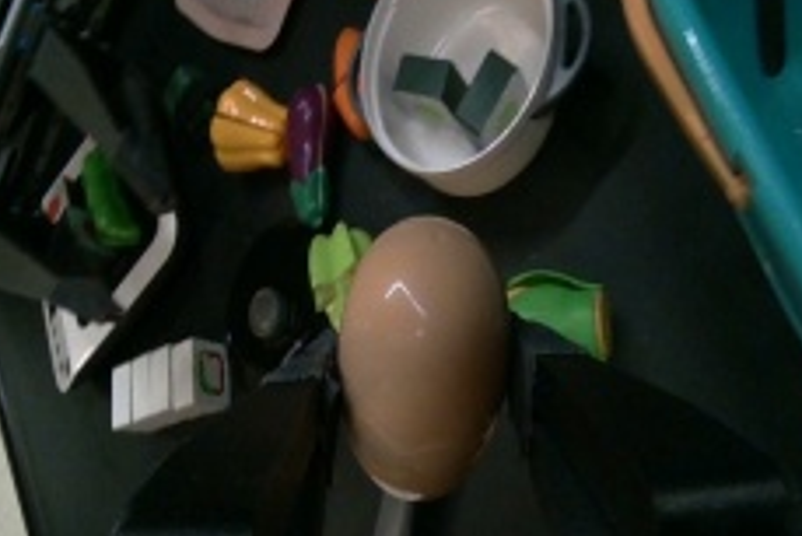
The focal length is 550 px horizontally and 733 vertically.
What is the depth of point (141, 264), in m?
0.488
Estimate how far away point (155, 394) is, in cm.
43.2
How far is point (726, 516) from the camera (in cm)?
7.1
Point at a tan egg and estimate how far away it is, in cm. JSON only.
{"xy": [453, 355], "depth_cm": 11.3}
